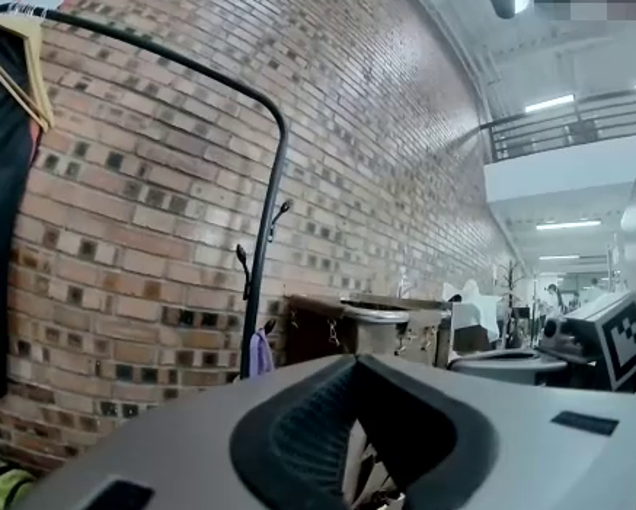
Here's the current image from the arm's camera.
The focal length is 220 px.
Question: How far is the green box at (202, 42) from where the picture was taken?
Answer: can't see any green box

Question: What is the distance between the camera and the spot at (163, 319)?
Answer: 568 millimeters

Question: Where in the image can you see any pole?
Answer: (259, 238)

Question: If I drew a straight line from the spot at (438, 178) to the spot at (534, 144), how long would it be?
Answer: 2835 millimeters

